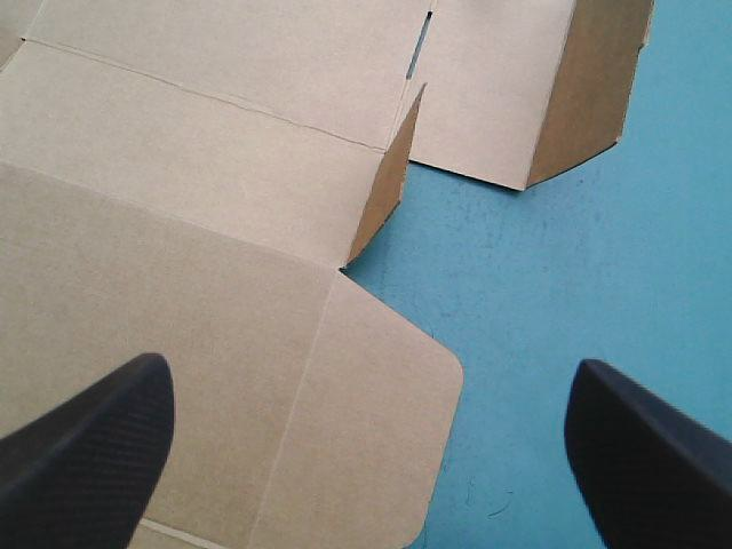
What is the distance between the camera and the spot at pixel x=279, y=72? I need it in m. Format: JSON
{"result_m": 0.421}
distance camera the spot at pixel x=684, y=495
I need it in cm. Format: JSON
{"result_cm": 8.2}
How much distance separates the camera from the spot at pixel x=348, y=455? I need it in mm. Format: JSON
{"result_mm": 358}
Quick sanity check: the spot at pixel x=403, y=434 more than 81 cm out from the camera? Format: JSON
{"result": false}
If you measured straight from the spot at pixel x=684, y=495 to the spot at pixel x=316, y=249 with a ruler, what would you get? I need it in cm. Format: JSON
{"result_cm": 32.0}
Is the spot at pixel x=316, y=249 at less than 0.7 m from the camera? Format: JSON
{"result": true}
